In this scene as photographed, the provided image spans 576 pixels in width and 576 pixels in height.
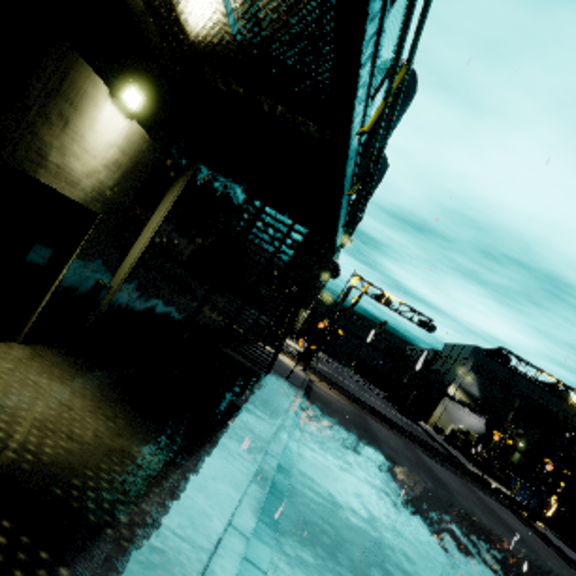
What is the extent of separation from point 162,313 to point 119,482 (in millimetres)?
9308

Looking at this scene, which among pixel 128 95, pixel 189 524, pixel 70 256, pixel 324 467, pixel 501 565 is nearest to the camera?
pixel 189 524

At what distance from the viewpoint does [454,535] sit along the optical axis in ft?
64.3

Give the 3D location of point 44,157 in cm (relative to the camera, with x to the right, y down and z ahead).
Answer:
(-296, -159, 687)

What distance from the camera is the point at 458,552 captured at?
57.0ft

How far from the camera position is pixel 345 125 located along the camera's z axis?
21.0ft

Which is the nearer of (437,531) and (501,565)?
(437,531)

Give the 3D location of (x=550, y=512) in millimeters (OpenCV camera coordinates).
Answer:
(16492, 14316, 42435)

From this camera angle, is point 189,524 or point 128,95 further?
point 128,95

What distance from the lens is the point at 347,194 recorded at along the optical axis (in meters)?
10.1

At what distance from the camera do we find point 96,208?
889 centimetres

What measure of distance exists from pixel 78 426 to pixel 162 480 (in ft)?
4.23

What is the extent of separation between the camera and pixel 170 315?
1674 cm

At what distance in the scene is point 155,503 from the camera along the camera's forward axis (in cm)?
695

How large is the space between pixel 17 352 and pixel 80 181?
9.22ft

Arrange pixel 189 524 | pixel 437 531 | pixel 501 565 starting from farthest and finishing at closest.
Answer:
1. pixel 501 565
2. pixel 437 531
3. pixel 189 524

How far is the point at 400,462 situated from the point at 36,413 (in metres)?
24.6

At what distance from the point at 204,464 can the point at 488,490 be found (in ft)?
129

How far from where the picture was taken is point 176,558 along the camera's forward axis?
608 centimetres

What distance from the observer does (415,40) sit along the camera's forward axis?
21.3 feet

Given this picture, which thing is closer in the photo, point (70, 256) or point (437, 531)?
point (70, 256)

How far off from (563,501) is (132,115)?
46.0 meters

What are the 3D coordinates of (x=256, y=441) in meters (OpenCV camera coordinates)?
(-0.77, 3.28, 13.28)
